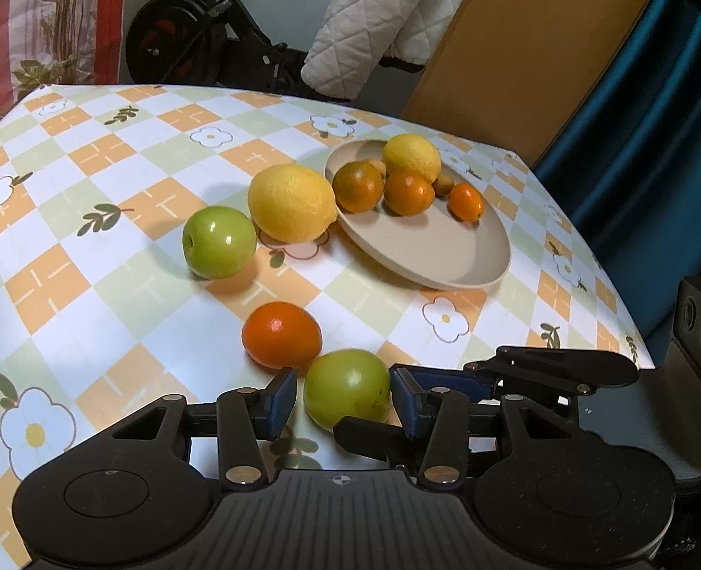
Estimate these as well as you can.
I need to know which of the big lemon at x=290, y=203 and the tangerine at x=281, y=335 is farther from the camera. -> The big lemon
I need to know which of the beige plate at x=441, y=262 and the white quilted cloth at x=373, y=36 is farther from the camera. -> The white quilted cloth
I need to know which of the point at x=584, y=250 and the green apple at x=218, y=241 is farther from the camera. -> The point at x=584, y=250
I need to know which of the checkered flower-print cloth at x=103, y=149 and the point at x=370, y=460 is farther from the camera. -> The checkered flower-print cloth at x=103, y=149
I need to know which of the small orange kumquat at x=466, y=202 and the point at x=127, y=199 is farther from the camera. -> The small orange kumquat at x=466, y=202
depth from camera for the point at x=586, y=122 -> About 50.5 cm
